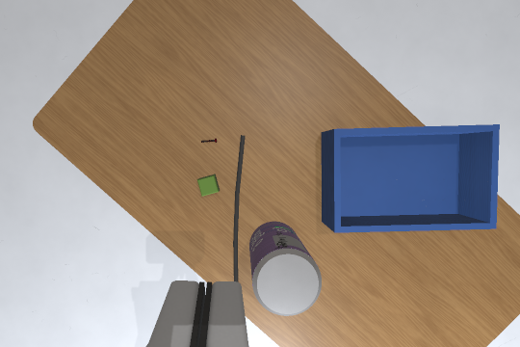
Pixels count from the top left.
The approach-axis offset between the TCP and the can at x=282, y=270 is 14 cm.
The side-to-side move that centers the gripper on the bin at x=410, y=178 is 23 cm to the right.
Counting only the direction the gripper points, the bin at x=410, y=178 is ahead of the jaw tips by 28 cm.
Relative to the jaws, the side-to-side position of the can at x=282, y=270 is 5 cm to the right.
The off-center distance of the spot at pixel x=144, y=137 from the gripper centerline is 12 cm to the left.
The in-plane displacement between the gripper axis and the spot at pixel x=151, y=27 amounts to 10 cm to the left and 5 cm up.
